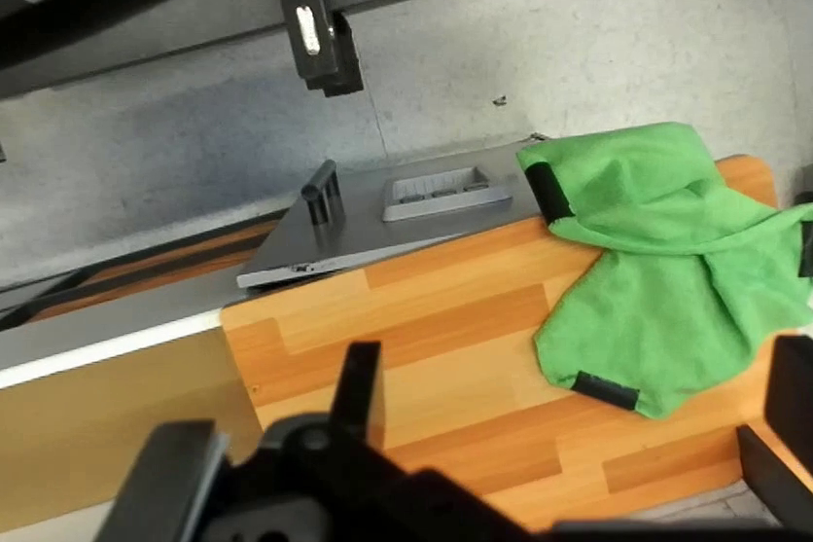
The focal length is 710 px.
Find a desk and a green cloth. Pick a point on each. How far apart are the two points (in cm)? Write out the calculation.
Desk: pixel (469, 392), depth ≈ 52.7 cm
Green cloth: pixel (674, 274), depth ≈ 49.8 cm
Offset in the image plane ≈ 16.7 cm
Depth offset = 52.7 − 49.8 = 2.9 cm
Total distance = √(offset in the image plane² + depth offset²) = √(16.7² + 2.9²) = 16.9 cm
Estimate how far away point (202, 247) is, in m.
0.946
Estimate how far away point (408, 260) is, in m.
0.501
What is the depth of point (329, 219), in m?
0.662
